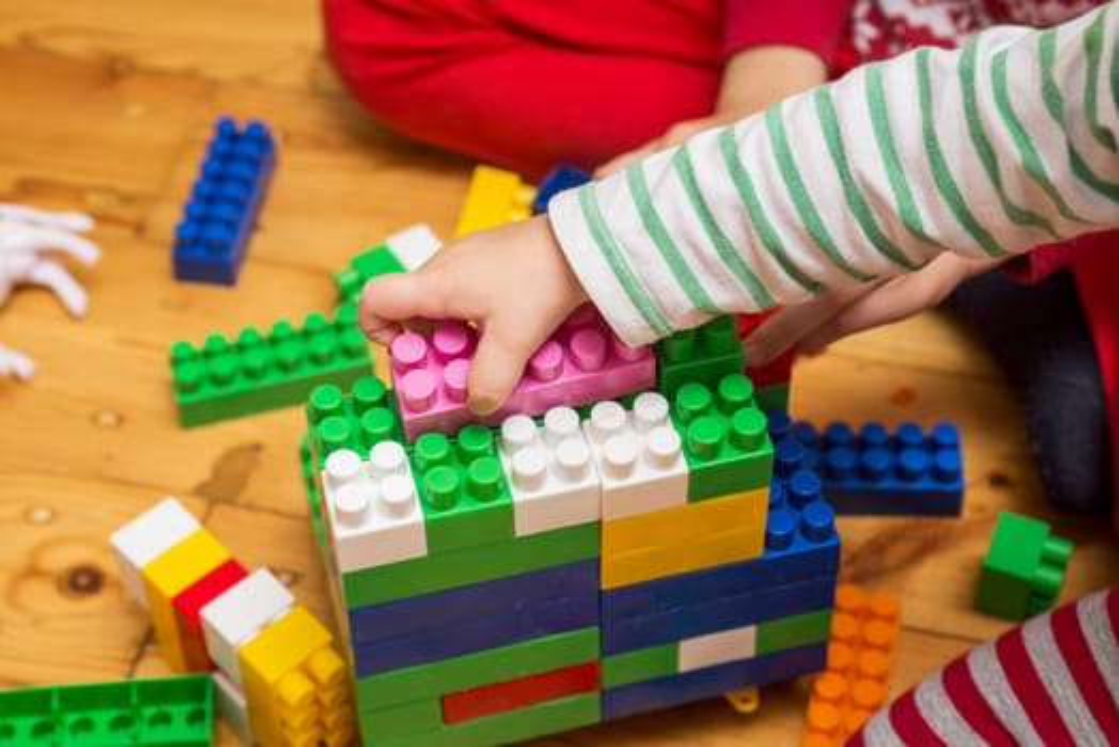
Prompt: Distance from the blue brick near (473, 602) to the yellow brick near (684, 523)?
Response: Approximately 0.077 meters

Prompt: From the green brick near (468, 566), how far is the plastic building brick near (539, 387)?
Response: Approximately 0.065 meters

Prompt: depth of the yellow brick near (684, 523)
Response: Approximately 0.868 meters

Prompt: Farther one, the spot at pixel (20, 541) or the plastic building brick near (539, 387)?
Response: The spot at pixel (20, 541)

Prompt: The spot at pixel (223, 472) and the spot at pixel (20, 570): distance?
Response: Approximately 0.092 meters

